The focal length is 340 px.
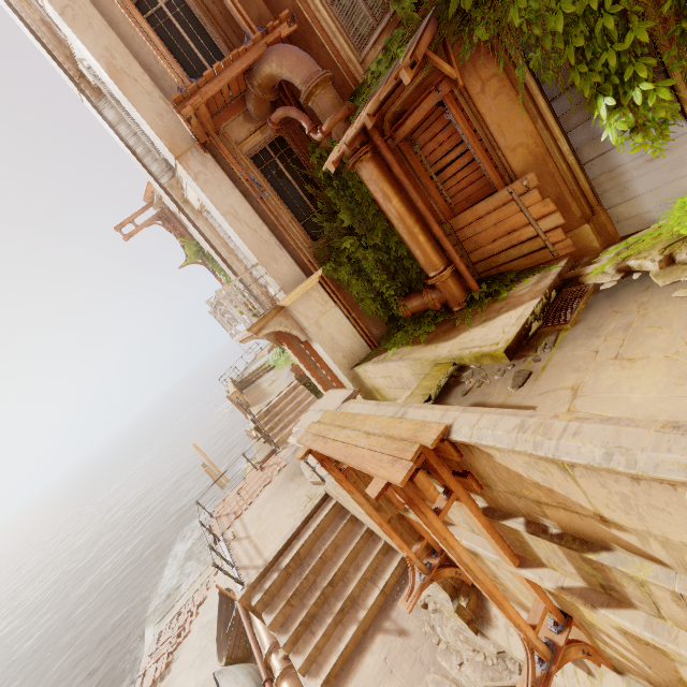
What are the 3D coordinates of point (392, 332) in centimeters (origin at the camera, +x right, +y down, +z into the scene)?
(124, -29, 875)

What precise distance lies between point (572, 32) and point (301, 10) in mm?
4783

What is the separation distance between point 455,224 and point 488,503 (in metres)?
5.61

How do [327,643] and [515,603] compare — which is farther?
[327,643]

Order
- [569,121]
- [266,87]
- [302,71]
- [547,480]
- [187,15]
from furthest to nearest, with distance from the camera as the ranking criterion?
[187,15], [266,87], [302,71], [569,121], [547,480]

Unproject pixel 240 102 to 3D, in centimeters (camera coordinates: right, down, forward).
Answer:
(-223, -525, 749)

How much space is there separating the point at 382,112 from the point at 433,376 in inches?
201

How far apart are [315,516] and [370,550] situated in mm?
1755

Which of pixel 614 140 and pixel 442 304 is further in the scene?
pixel 442 304

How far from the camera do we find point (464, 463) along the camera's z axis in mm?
2928

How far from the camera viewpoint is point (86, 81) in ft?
29.8

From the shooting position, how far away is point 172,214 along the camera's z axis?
22172 millimetres

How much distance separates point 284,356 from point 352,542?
52.8ft

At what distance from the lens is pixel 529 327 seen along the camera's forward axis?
523cm

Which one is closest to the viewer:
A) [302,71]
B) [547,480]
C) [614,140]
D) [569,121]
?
[547,480]

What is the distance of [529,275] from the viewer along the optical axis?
643 centimetres

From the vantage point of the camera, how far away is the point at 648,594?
7.45 feet

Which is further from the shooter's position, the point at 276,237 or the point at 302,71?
the point at 276,237

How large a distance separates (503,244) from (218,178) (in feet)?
20.9

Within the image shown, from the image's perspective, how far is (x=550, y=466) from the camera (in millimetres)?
2152

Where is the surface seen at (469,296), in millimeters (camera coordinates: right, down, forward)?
(2582, -956, 7031)

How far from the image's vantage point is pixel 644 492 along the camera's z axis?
5.79 ft

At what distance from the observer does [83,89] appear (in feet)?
30.7
